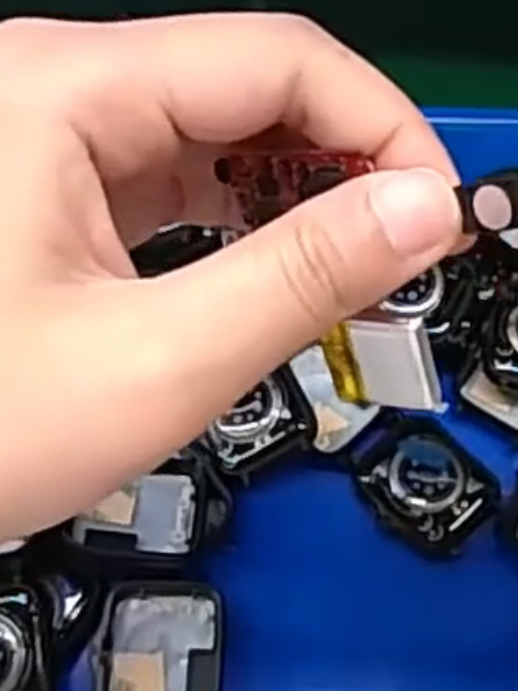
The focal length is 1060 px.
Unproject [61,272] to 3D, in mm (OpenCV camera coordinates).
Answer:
(-27, -10, 147)

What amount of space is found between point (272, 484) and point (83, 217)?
20.5 centimetres

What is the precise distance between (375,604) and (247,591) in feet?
0.132

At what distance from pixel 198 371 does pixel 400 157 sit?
4.7cm

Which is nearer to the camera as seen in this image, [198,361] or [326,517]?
[198,361]

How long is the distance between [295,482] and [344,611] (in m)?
0.043

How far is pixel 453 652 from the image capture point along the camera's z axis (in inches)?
12.77

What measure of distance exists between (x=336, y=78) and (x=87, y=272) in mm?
47

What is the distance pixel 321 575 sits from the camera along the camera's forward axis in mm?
333

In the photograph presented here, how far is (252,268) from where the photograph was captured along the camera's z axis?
15.1cm

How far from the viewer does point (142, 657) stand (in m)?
0.322

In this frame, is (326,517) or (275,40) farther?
(326,517)

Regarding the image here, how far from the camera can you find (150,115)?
6.03 inches

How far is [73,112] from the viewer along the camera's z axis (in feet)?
0.485

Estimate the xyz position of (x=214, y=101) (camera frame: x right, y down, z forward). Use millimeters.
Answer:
(-6, -36, 155)

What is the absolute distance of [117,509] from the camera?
1.099 ft

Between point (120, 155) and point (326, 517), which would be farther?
point (326, 517)

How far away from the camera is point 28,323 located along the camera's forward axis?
14.0 cm

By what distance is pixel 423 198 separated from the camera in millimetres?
159

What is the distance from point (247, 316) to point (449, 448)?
21.2 centimetres

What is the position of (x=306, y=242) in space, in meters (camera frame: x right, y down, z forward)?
(0.007, -0.015, 0.154)
